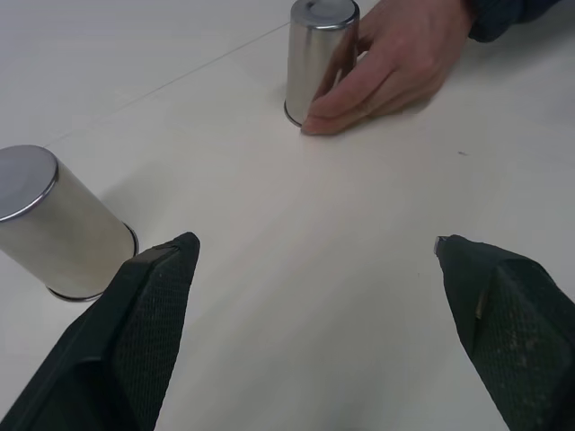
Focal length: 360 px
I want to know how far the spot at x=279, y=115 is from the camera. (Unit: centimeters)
29.4
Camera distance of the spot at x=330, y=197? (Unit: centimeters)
24.9
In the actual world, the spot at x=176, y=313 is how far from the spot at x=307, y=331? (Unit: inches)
4.8
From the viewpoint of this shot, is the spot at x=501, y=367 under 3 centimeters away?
no
